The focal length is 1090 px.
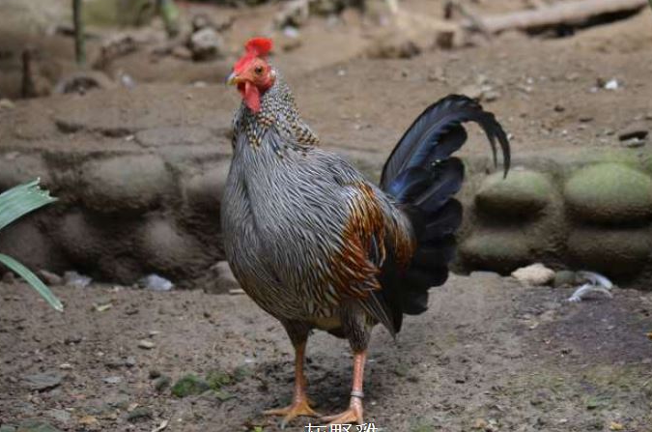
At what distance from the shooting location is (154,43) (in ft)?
33.7

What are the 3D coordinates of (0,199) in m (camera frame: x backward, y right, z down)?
(-4.24, -1.26, -0.06)

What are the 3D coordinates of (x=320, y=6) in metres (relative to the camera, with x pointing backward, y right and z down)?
(-11.16, -0.06, -2.15)

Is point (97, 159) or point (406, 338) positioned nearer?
point (406, 338)

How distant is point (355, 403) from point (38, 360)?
1.77m

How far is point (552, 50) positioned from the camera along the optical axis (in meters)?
8.32

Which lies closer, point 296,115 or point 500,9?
point 296,115

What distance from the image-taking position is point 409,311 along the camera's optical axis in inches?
203

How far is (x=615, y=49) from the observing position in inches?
341

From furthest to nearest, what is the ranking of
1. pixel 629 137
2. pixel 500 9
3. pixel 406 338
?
pixel 500 9, pixel 629 137, pixel 406 338

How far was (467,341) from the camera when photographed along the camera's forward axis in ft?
17.4

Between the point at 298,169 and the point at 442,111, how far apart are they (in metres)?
1.04

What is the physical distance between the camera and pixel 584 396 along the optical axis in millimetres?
4651

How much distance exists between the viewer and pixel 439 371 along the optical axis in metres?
5.06

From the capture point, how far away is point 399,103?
25.0ft

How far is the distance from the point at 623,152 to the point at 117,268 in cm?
330

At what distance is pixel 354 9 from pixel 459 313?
627cm

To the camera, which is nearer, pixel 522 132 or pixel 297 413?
pixel 297 413

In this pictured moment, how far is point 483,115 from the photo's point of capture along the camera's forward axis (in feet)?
16.8

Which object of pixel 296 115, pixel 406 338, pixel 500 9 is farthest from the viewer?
pixel 500 9

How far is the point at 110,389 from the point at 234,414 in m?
0.68

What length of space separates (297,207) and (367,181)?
53cm

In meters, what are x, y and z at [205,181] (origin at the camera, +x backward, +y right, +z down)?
(-6.88, -0.76, -0.22)
